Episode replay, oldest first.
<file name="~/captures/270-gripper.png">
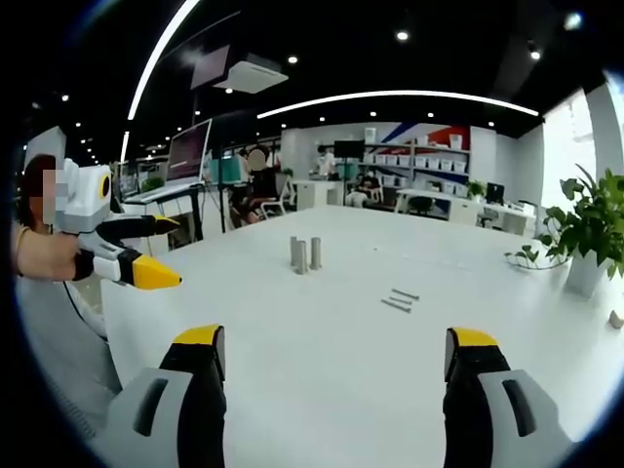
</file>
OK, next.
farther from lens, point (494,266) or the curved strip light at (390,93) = the curved strip light at (390,93)
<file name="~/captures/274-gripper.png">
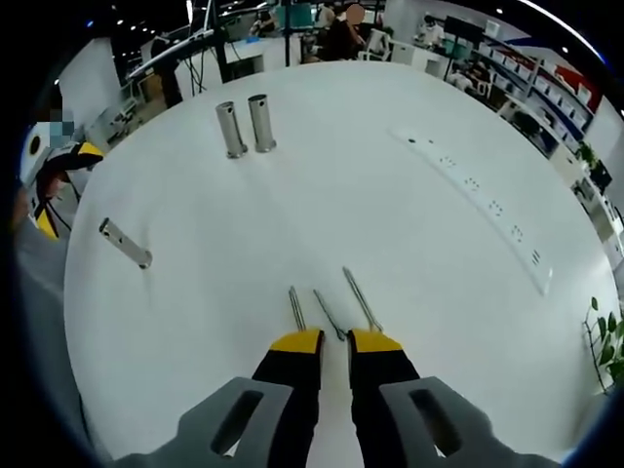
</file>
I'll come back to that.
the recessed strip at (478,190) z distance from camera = 0.2 metres
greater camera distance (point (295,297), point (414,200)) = point (414,200)
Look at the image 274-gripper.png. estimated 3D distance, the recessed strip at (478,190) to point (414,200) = 0.1 metres
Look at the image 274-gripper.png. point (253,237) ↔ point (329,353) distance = 0.1 metres
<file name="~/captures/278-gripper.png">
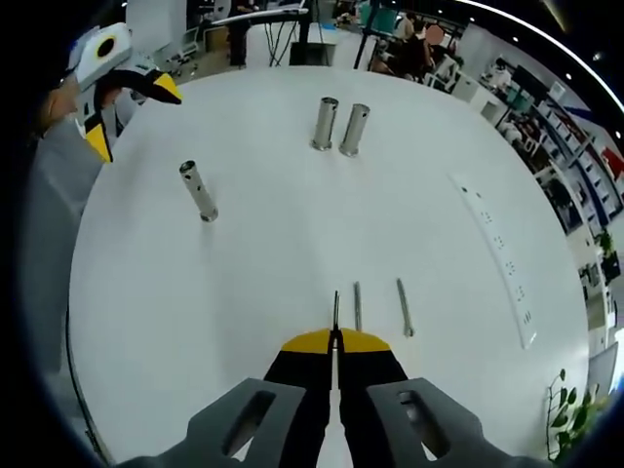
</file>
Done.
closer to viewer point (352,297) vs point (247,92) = point (352,297)
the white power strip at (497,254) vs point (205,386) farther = the white power strip at (497,254)
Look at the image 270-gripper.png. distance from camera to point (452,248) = 0.6 metres
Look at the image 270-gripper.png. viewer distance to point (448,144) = 4.4 metres
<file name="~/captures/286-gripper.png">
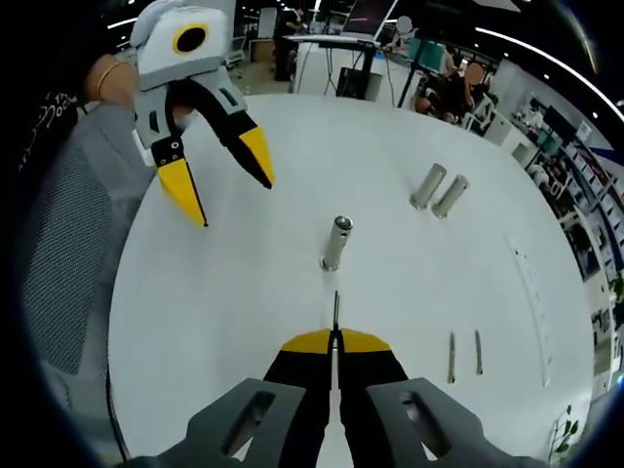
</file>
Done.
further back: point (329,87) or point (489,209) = point (329,87)
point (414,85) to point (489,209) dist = 1.9 metres
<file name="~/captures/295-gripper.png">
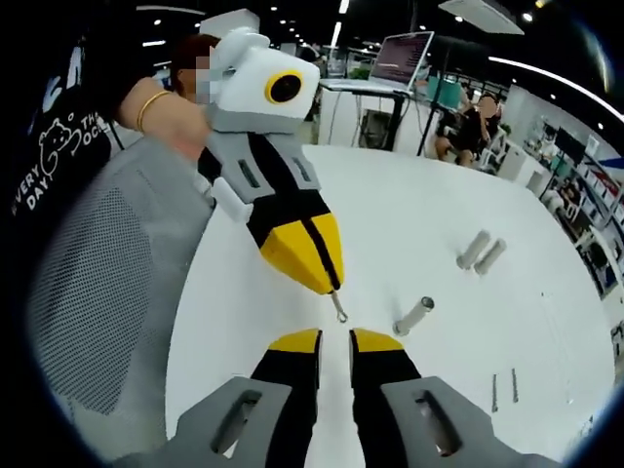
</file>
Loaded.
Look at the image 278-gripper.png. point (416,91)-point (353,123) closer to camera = point (353,123)
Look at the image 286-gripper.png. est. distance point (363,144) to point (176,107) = 0.3 metres
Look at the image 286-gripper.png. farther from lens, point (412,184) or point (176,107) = point (412,184)
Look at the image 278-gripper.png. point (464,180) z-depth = 0.3 metres
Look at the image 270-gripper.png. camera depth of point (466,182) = 4.2 metres
